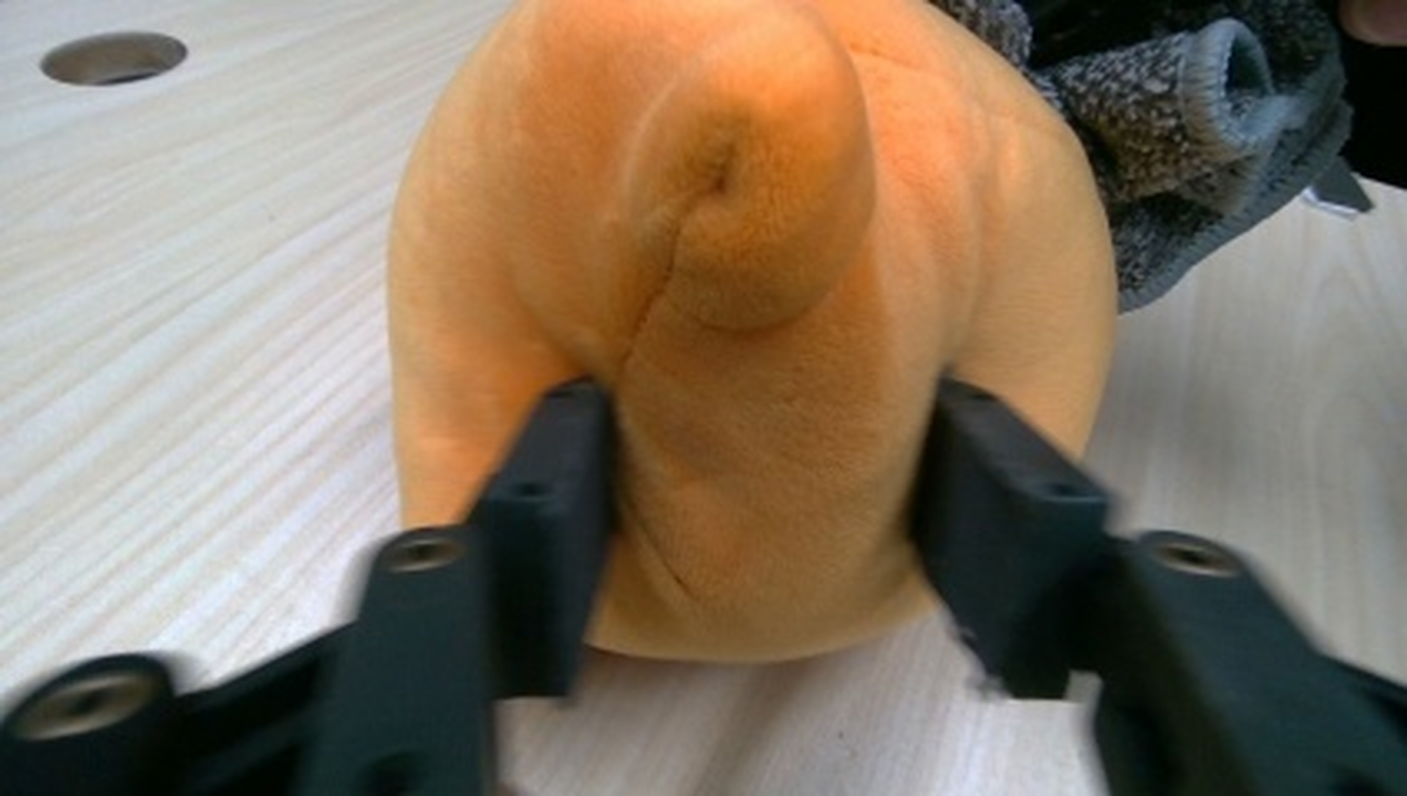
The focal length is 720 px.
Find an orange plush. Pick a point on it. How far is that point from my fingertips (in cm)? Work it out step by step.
Where the fingertips would meet: pixel (765, 445), depth ≈ 11.4 cm
Orange plush: pixel (748, 213), depth ≈ 7.5 cm
Forward = object depth - fingertip depth = 7.5 - 11.4 = -3.9 cm
Right of the fingertips ≈ -0.5 cm
Down from the fingertips ≈ -2.7 cm
Straight-line distance = sqrt(forward^2 + right^2 + down^2) = sqrt((-3.9)^2 + (-0.5)^2 + (-2.7)^2) = 4.8 cm
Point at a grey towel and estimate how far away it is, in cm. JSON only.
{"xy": [1202, 107], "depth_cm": 12.3}
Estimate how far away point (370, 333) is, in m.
0.200
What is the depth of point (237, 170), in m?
0.245
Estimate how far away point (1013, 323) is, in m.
0.099
